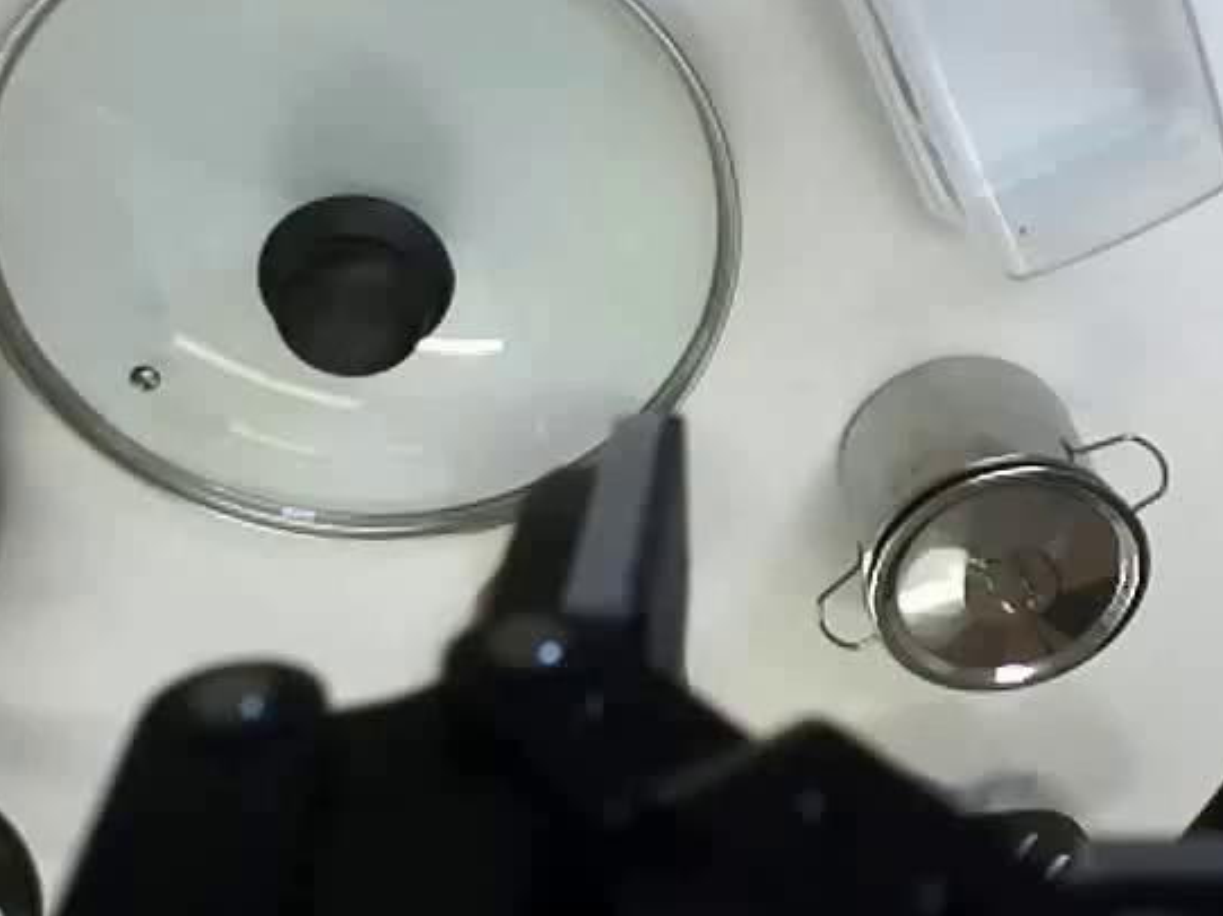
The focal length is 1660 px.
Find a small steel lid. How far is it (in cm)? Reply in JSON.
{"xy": [1016, 555], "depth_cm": 52.9}
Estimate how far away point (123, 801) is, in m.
0.10
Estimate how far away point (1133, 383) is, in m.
0.59
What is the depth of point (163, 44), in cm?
49.7
